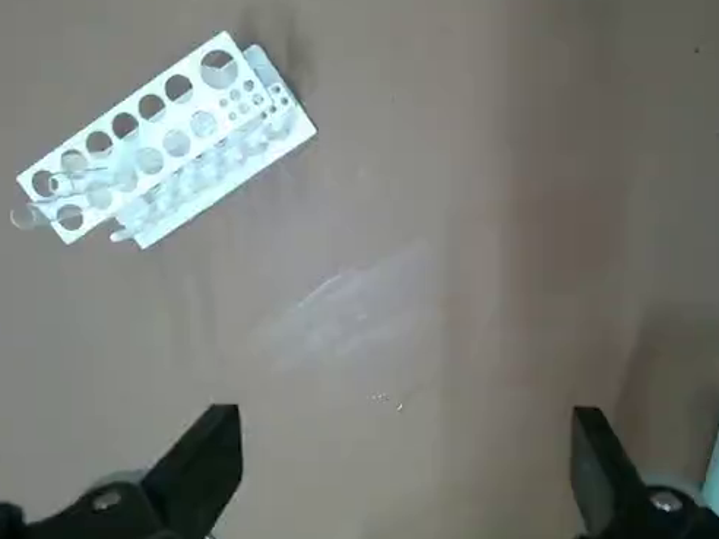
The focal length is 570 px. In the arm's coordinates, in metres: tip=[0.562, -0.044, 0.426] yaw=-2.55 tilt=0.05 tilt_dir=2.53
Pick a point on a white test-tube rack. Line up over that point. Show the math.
White test-tube rack: pixel (221, 114)
Spot straight below the gripper: (430, 209)
Offset right in the picture ≈ -0.169 m
Offset up in the picture ≈ 0.093 m
Picture right, in the arm's axes = (cos(yaw), sin(yaw)) = (cos(-2.55), sin(-2.55)) = (-0.830, -0.558)
Picture up, in the arm's axes = (-sin(yaw), cos(yaw)) = (0.558, -0.830)
Move = offset right × picture right + offset up × picture up = -0.169 × (-0.830, -0.558) + 0.093 × (0.558, -0.830) = (0.192, 0.017) m
Goal = tip + move = (0.562, -0.044) + (0.192, 0.017) = (0.754, -0.027) m
Distance to move = √(0.192² + 0.017²) = 0.193 m
Already lined up (within 0.02 m)? 0.193 ≥ 0.02, so no
